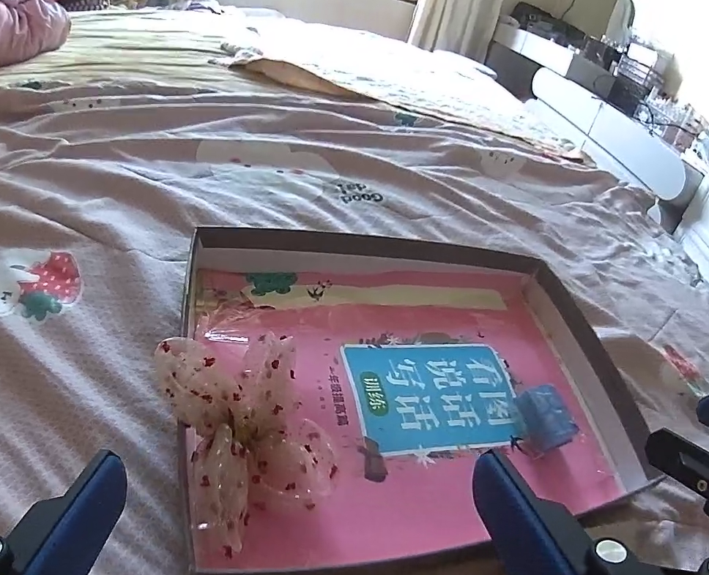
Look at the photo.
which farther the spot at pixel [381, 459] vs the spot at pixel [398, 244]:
The spot at pixel [398, 244]
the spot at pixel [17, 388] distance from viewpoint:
19.6 cm
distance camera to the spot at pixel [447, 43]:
243.8 cm
